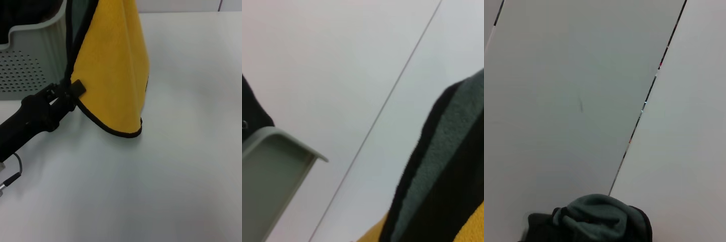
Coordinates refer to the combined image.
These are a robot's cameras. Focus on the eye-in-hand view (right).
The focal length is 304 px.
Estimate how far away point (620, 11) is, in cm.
71.2
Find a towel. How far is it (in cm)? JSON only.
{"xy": [595, 219], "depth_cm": 53.9}
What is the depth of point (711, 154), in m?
0.59
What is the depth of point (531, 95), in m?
0.67
